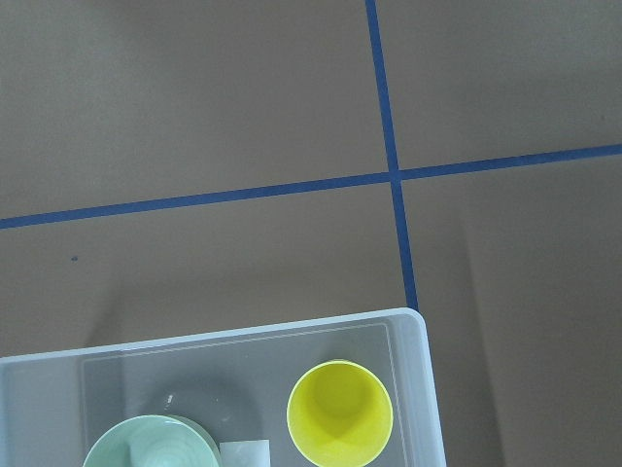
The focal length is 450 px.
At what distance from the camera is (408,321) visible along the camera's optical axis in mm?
352

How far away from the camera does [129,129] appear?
45.5cm

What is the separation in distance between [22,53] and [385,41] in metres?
0.377

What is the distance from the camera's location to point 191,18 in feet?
1.530

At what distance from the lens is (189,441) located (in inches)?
16.13

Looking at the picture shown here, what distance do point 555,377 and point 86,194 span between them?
1.562 feet

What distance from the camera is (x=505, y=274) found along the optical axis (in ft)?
1.378

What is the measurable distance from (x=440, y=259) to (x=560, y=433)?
0.607 feet

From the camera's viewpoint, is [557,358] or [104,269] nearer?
[557,358]

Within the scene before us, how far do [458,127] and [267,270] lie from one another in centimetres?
23.0

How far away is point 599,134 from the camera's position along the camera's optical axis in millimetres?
431

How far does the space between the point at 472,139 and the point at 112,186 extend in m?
0.356

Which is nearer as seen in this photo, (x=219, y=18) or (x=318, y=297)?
(x=318, y=297)

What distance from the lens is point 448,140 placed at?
43.8 centimetres

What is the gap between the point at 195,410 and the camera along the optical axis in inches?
16.43

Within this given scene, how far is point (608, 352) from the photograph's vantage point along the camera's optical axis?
0.407 metres

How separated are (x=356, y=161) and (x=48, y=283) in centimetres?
32.3

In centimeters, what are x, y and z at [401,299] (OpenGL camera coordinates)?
(8.4, -5.9, -42.2)

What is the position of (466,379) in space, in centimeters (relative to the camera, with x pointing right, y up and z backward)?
(14.0, -13.0, -41.0)

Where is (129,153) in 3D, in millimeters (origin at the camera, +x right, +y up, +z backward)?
(-182, 83, -452)

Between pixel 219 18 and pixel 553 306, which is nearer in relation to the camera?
pixel 553 306
